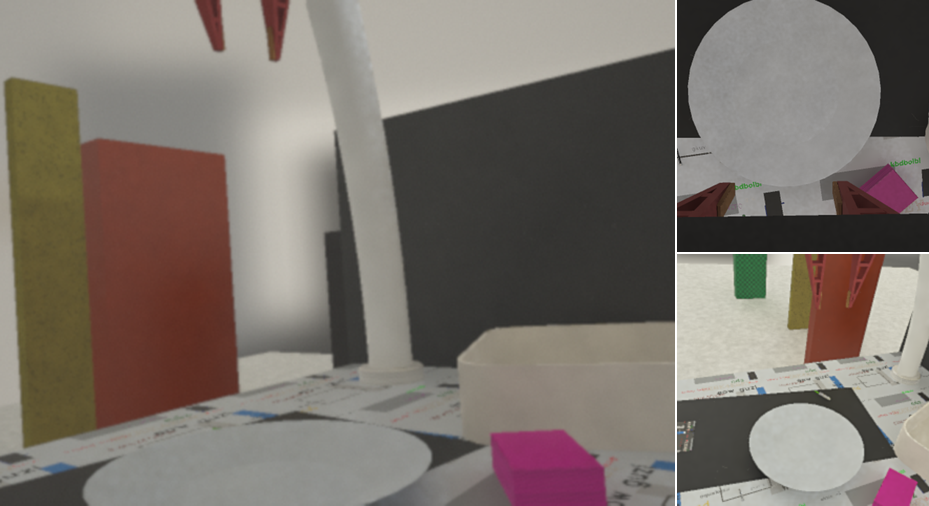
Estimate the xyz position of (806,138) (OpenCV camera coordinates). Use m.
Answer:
(0.005, 0.017, 0.467)

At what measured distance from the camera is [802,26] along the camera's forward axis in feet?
1.420

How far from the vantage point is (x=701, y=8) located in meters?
0.435

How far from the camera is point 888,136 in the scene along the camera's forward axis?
475 millimetres

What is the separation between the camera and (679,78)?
0.451 meters

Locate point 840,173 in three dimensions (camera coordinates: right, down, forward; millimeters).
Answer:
(52, 67, 483)

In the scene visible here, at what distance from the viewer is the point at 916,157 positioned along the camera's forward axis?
482 millimetres

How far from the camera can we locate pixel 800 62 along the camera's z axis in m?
0.447

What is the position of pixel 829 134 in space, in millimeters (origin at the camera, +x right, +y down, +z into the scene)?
(36, 11, 464)

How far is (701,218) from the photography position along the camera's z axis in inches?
2.26

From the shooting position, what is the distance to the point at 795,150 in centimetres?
46.7

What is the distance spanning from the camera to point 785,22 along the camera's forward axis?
430 millimetres
